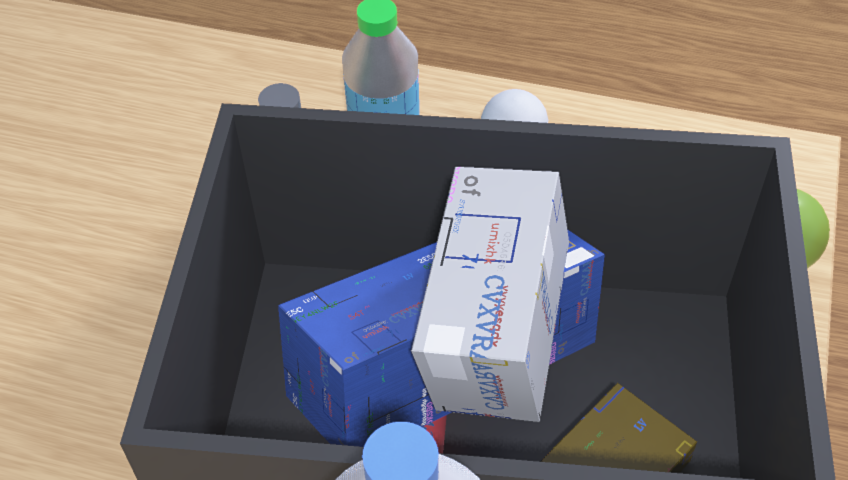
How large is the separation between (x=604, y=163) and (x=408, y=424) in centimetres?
35.7

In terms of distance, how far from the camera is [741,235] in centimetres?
80.7

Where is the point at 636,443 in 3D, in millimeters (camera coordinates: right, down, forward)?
(143, 137, 757)

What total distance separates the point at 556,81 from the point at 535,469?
4.727 feet

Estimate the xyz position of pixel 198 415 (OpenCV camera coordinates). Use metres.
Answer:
(-0.145, 0.113, 0.727)

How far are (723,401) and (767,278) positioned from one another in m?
0.120

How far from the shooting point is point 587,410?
806mm

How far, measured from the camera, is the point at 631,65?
199.1cm

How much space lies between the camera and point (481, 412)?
26.26 inches

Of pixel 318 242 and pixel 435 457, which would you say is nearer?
pixel 435 457

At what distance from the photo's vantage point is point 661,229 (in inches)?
31.92

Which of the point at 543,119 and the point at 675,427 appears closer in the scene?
the point at 675,427

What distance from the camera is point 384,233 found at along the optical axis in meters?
0.847

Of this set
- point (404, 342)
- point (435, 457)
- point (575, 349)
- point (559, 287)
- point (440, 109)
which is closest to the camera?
point (435, 457)

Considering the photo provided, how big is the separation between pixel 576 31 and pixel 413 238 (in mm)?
1290

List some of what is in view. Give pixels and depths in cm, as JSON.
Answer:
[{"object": "box", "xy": [494, 293], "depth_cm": 62.7}]

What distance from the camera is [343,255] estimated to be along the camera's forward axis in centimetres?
87.4

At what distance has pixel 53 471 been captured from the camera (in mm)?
788
